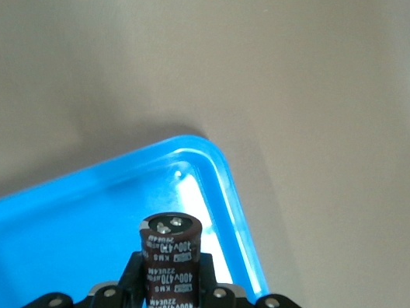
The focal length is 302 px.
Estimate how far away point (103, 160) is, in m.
0.26
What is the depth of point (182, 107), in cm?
26.7
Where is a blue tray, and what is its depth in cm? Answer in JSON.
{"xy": [228, 190], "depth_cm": 25.2}
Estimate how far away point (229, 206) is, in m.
0.25
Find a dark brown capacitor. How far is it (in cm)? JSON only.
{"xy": [171, 272], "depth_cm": 13.3}
